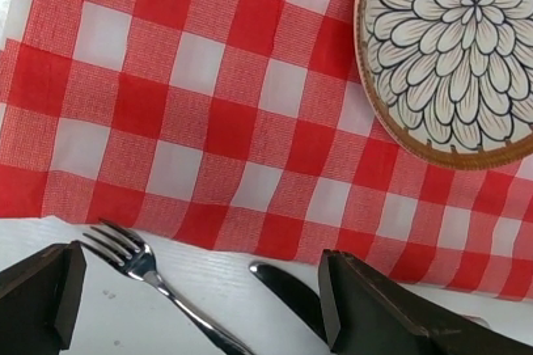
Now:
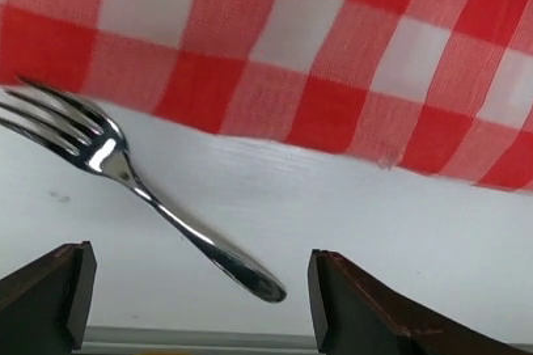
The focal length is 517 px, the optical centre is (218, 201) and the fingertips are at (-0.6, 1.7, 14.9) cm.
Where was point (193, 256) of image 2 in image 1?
[197, 337]
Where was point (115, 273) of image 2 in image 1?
[141, 351]
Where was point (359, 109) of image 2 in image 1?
[300, 232]
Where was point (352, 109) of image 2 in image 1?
[296, 232]
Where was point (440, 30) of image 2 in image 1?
[344, 184]
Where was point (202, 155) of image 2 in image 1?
[202, 265]
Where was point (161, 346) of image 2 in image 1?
out of view
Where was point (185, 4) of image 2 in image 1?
[193, 177]
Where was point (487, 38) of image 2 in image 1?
[374, 187]
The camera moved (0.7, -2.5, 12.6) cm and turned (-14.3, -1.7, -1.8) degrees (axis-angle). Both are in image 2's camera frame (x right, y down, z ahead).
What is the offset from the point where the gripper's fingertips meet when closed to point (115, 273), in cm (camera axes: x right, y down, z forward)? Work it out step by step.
Same point in image 1: (141, 351)
Lens distortion: small
Corrected for the turn = (141, 351) rotated by (14.3, 1.7, 1.8) degrees = (157, 216)
Disparity in y = 216 - 273 = -57 px
Pixels from centre = 216 - 201 = 15 px
Depth = (focal length × move down - pixels from centre × move ahead) / disparity = (517 × (-2.5) - 15 × 12.6) / (-57) = (-1292.5 - 189) / (-57) = -1481.5 / (-57) = 26.0 cm
Right of the camera = (x - centre x) × depth / focal length = (115 - 218) × 26.0 / 517 = -5.2 cm
Down from the camera = (y - centre y) × depth / focal length = (273 - 201) × 26.0 / 517 = 3.6 cm
From the fingertips = (right, down, depth) - fingertips = (-5.2, 3.6, 26.0) - (-0.6, 1.7, 14.9) = (-4.6, 1.9, 11.1) cm
Between the fingers? no
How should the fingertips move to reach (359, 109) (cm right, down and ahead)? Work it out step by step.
Same point in image 1: (300, 232)
Lens distortion: small
Corrected for the turn = (300, 232) rotated by (14.3, 1.7, 1.8) degrees = (318, 104)
Disparity in x = 318 - 359 = -41 px
Pixels from centre = 318 - 218 = 100 px
Depth = (focal length × move right - pixels from centre × move ahead) / disparity = (517 × 0.7 - 100 × 12.6) / (-41) = (361.9 - 1260) / (-41) = -898.1 / (-41) = 21.9 cm
Right of the camera = (x - centre x) × depth / focal length = (359 - 218) × 21.9 / 517 = 6.0 cm
Down from the camera = (y - centre y) × depth / focal length = (109 - 201) × 21.9 / 517 = -3.9 cm
From the fingertips = (right, down, depth) - fingertips = (6.0, -3.9, 21.9) - (-0.6, 1.7, 14.9) = (6.6, -5.6, 7.0) cm
Between the fingers? no
